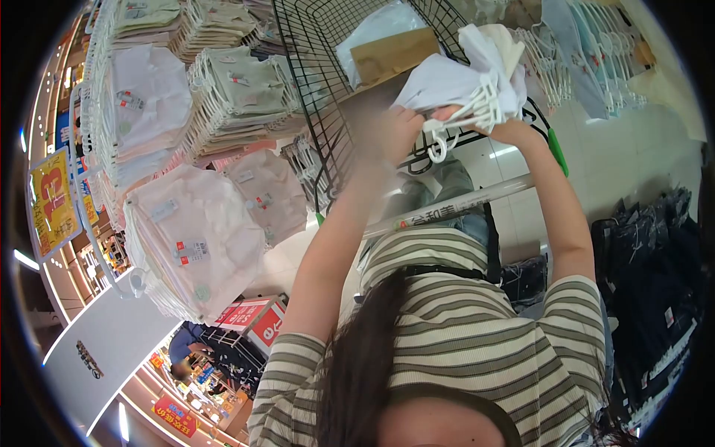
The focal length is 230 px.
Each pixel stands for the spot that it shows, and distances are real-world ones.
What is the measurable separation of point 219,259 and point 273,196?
373mm

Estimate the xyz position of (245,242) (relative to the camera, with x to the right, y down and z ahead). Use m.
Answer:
(-0.273, 0.056, 0.467)

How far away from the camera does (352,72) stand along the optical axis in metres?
0.77

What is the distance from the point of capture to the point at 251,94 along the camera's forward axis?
22.37 inches

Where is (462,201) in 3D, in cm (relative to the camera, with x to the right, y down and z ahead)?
(16.8, -2.7, 37.6)

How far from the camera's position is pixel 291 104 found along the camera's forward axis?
0.78 metres

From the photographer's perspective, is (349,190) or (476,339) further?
(349,190)

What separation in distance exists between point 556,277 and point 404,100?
0.43m

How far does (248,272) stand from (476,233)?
1.537 feet

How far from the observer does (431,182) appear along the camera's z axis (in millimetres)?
1283

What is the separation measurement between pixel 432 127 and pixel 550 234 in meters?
0.26

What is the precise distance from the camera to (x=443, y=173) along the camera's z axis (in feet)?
3.55

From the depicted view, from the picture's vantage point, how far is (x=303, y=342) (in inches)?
9.64

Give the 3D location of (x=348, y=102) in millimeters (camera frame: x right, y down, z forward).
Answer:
(-72, -479, 871)

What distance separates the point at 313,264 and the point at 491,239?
0.31 meters

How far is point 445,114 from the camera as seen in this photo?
28.6 centimetres

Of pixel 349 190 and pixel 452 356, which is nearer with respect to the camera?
pixel 452 356

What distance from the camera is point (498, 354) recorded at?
0.506ft

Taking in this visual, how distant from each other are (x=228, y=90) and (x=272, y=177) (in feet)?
1.14

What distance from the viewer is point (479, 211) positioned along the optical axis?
0.44 metres
